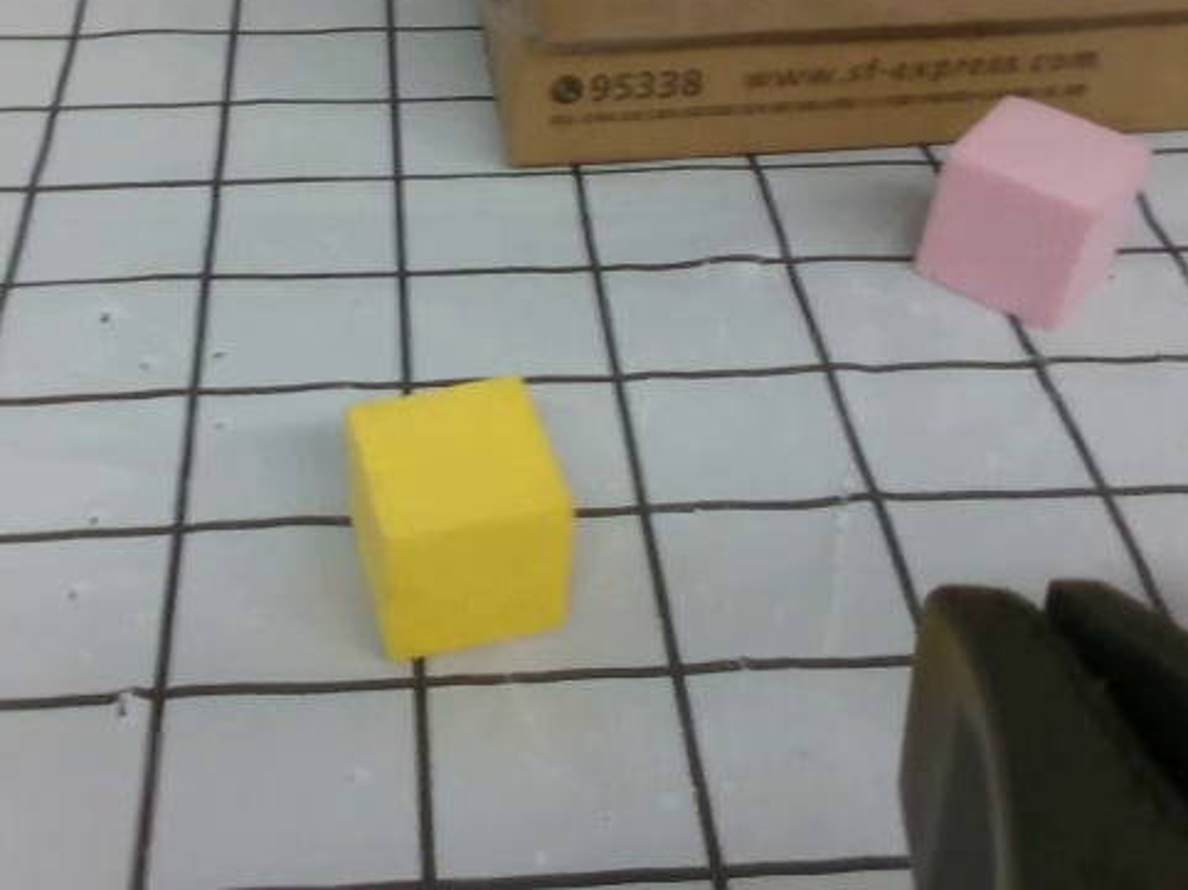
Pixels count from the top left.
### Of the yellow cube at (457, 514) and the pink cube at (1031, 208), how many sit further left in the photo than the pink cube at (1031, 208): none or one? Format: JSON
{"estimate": "one"}

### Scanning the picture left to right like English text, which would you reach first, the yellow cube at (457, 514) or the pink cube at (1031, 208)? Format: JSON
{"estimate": "the yellow cube"}

